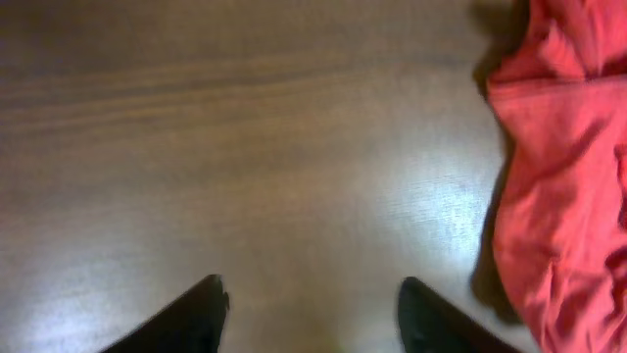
Operator: Give an estimate of the distance between the point at <387, 173> and the point at <558, 327>.
[A] 324 millimeters
[B] 530 millimeters
[C] 198 millimeters
[D] 868 millimeters
Robot: C
Operator: Quick one: depth of the point at <558, 327>?
[A] 146 millimeters
[B] 269 millimeters
[C] 498 millimeters
[D] 920 millimeters
Robot: B
Operator: i need the depth for the point at <382, 316>
[A] 306 millimeters
[B] 579 millimeters
Robot: A
Operator: Please tell me the depth of the point at <361, 262> as seen from the camera.
[A] 1110 millimeters
[B] 289 millimeters
[C] 709 millimeters
[D] 452 millimeters
Robot: B
Operator: Please verify whether the lens is less than 150 millimeters from the point at <387, 173>.
[A] Yes
[B] No
Robot: B
Operator: Estimate the camera's range to the point at <398, 127>.
[A] 261 millimeters
[B] 147 millimeters
[C] 824 millimeters
[D] 463 millimeters
Robot: A
Operator: Could you estimate how far the point at <51, 316> is from the camera?
[A] 568 millimeters
[B] 273 millimeters
[C] 1184 millimeters
Robot: B
Operator: Guess how far the point at <157, 218> is from the lens.
[A] 260 millimeters
[B] 93 millimeters
[C] 155 millimeters
[D] 436 millimeters
Robot: A
